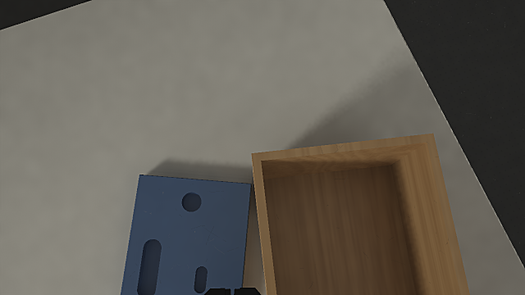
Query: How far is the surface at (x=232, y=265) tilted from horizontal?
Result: 0 degrees
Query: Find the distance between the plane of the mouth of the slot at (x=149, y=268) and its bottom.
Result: 0.3 in
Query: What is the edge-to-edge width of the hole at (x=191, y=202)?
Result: 0.6 in
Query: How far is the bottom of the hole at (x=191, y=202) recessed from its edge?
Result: 0.3 in
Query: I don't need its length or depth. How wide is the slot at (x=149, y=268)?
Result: 0.5 in
